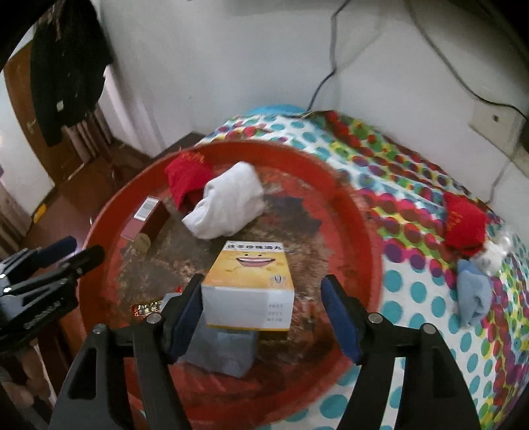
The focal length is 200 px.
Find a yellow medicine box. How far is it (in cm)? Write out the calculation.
Location: (248, 284)
Edge pixels: (201, 284), (294, 287)
Size in pixels = √((294 - 201)² + (287 - 284)²) = 93 px
Physical size ≈ 4.8 cm
Depth = focal length × physical size / size in pixels = 200 × 4.8 / 93 = 10.3 cm
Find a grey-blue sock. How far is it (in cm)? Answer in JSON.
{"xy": [224, 351], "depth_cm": 12.1}
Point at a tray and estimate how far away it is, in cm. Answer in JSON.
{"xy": [363, 232], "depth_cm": 17.0}
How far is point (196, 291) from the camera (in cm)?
9.4
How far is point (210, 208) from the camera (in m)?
0.172
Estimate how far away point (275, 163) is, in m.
0.270
